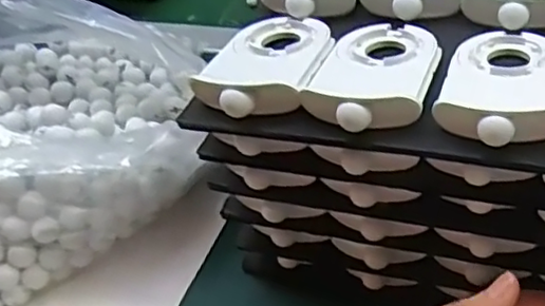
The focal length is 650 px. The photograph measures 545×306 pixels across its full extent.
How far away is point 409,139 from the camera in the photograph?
306 mm

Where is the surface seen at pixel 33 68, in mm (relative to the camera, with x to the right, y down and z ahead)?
(-181, -65, 576)

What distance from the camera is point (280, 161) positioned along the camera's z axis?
0.352 m

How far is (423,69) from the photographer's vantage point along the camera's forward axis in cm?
32.1

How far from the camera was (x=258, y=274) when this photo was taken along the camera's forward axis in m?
0.438

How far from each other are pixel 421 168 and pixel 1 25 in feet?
1.116

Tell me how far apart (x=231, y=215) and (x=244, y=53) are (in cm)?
10.1

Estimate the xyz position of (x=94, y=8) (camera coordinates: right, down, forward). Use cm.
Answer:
(-11.4, -9.6, 48.8)

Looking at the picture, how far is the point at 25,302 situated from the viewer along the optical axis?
0.456 meters

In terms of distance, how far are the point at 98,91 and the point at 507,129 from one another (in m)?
0.347

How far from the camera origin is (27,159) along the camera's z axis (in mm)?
423

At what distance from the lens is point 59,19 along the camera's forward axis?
0.505 metres

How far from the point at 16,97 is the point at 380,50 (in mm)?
321

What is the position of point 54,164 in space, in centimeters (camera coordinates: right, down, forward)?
(-12.4, 0.8, 42.4)

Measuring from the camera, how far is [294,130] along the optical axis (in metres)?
0.324

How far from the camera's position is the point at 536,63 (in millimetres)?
307

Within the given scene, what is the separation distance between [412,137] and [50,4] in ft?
0.982

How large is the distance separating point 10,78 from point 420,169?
364mm
